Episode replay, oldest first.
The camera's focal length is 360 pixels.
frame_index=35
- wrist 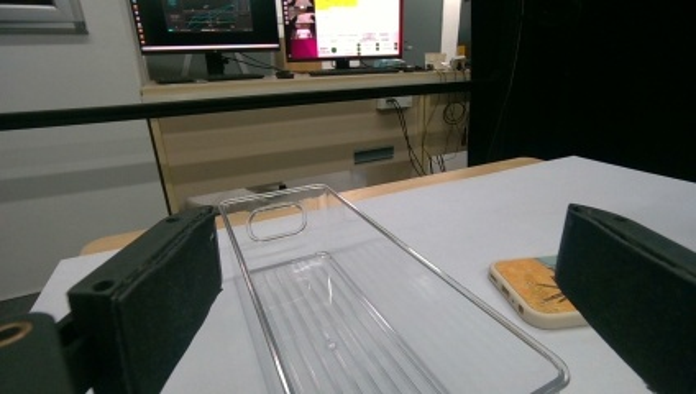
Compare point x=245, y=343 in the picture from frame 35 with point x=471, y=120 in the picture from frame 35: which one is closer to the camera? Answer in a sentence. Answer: Of point x=245, y=343 in the picture from frame 35 and point x=471, y=120 in the picture from frame 35, the shallower in depth is point x=245, y=343 in the picture from frame 35.
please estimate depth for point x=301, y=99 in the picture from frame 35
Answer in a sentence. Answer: The estimated depth of point x=301, y=99 in the picture from frame 35 from the camera is 116 cm.
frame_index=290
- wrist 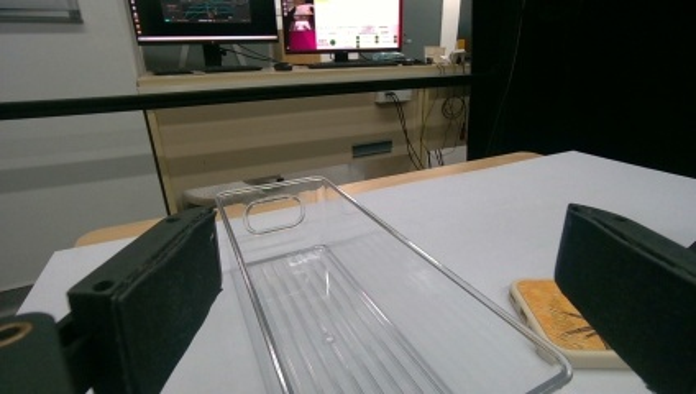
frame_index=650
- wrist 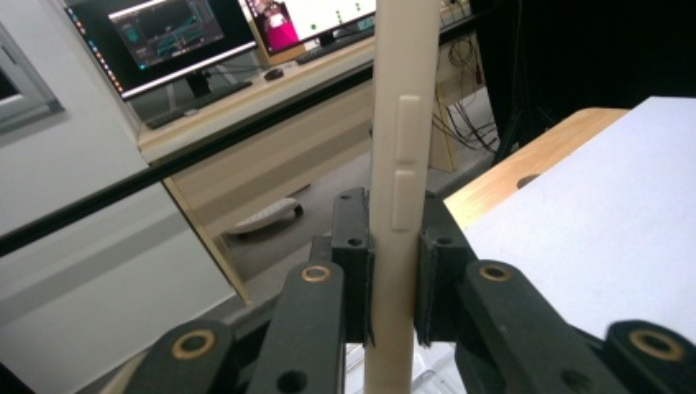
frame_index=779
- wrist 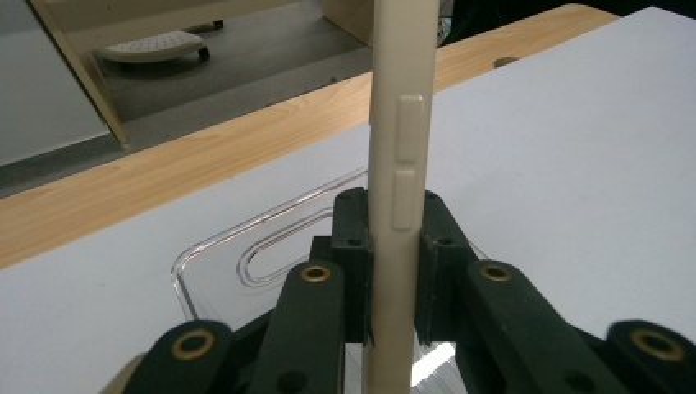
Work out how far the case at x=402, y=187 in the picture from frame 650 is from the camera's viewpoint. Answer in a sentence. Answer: The camera is separated from the case at x=402, y=187 in the picture from frame 650 by 8 cm.
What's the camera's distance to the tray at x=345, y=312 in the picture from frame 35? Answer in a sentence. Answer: Looking through the camera, the tray at x=345, y=312 in the picture from frame 35 is about 27 cm away.
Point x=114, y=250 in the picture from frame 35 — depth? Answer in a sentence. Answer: The camera sees point x=114, y=250 in the picture from frame 35 at a depth of 39 cm.
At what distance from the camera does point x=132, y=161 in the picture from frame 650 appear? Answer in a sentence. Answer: The estimated depth of point x=132, y=161 in the picture from frame 650 from the camera is 112 cm.
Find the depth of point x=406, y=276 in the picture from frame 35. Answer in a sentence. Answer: The picture puts point x=406, y=276 in the picture from frame 35 at a depth of 25 cm.
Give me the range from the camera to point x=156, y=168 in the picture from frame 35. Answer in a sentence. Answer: Looking through the camera, point x=156, y=168 in the picture from frame 35 is about 130 cm away.
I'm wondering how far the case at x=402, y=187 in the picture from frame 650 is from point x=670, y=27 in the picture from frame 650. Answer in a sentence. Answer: The actual distance between point x=670, y=27 in the picture from frame 650 and the case at x=402, y=187 in the picture from frame 650 is close to 137 cm.
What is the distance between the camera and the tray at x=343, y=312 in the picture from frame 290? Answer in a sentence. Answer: In camera coordinates, the tray at x=343, y=312 in the picture from frame 290 has a depth of 26 cm.
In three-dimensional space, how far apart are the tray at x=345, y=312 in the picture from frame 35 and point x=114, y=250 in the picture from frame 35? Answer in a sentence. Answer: Taking depth into account, the tray at x=345, y=312 in the picture from frame 35 and point x=114, y=250 in the picture from frame 35 are 29 cm apart.
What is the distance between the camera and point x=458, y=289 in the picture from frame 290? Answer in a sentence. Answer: The estimated depth of point x=458, y=289 in the picture from frame 290 from the camera is 18 cm.
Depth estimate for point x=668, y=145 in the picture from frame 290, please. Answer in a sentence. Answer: Point x=668, y=145 in the picture from frame 290 has a depth from the camera of 103 cm.
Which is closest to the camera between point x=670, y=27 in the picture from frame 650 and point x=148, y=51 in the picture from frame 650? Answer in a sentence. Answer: Point x=670, y=27 in the picture from frame 650 and point x=148, y=51 in the picture from frame 650 differ in depth, and the closer of them is point x=670, y=27 in the picture from frame 650.
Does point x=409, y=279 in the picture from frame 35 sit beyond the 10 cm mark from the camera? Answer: Yes.
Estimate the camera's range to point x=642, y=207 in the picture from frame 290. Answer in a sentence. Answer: The estimated depth of point x=642, y=207 in the picture from frame 290 from the camera is 43 cm.
